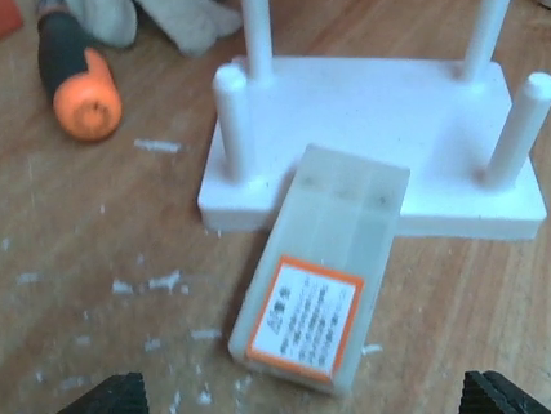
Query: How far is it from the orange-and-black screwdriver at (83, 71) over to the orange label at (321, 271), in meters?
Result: It comes to 0.167 m.
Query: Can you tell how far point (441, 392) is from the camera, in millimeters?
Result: It's about 187 mm away.
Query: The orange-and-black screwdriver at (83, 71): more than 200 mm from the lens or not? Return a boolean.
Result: true
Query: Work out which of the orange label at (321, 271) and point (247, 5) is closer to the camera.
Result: The orange label at (321, 271) is nearer.
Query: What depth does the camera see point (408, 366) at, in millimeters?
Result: Around 194 mm.
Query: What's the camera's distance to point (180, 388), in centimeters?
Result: Looks like 19.5 cm.
